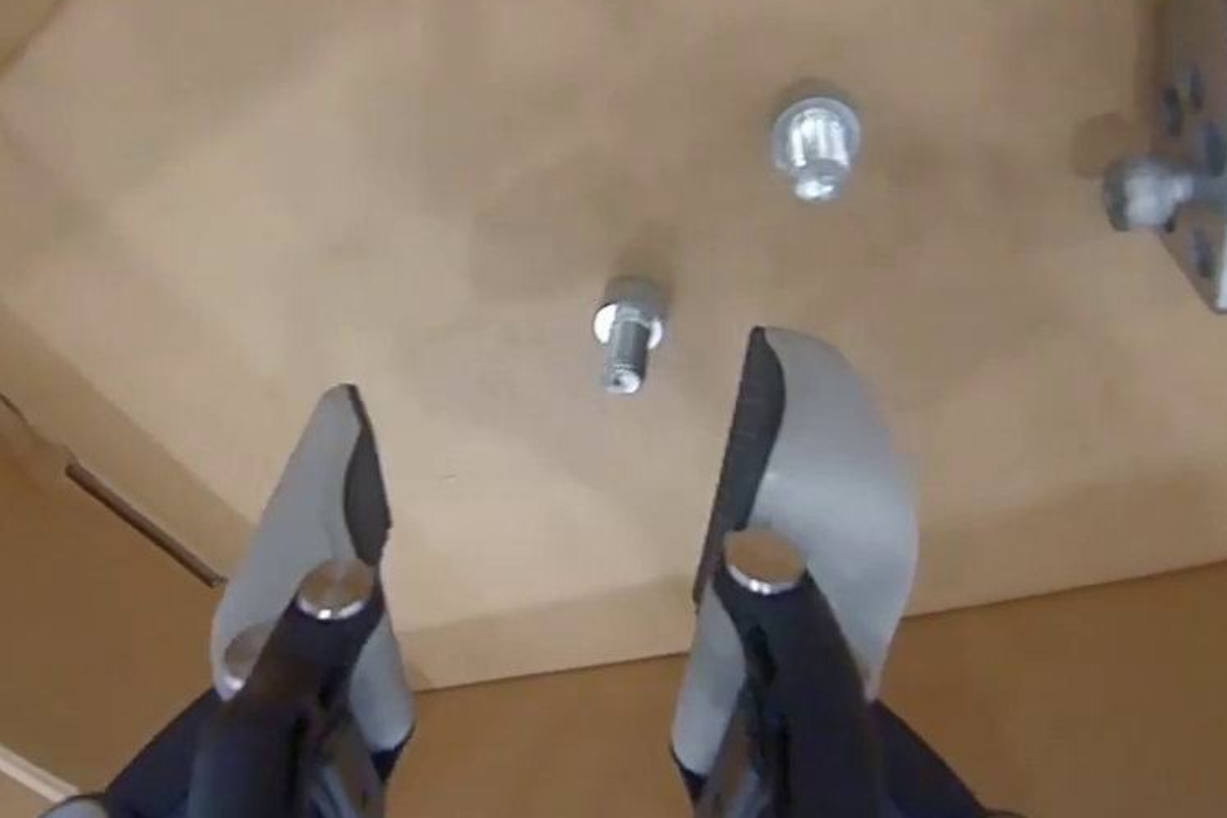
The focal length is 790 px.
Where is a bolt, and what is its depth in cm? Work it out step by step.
Pixel: (817, 135)
Opposite edges: (772, 146), (859, 146)
Size in pixels = 859 - 772 = 87 px
Physical size ≈ 1.2 cm
Distance = focal length · physical size / size in pixels = 790 · 1.2 / 87 = 10.9 cm
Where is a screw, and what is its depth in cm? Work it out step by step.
Pixel: (634, 309)
Opposite edges: (603, 385), (648, 281)
Size in pixels = √((648 - 603)² + (385 - 281)²) = 113 px
Physical size ≈ 2.0 cm
Distance = focal length · physical size / size in pixels = 790 · 2.0 / 113 = 14.0 cm
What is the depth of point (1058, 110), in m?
0.110
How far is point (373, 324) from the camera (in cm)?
15.9
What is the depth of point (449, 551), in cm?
20.3
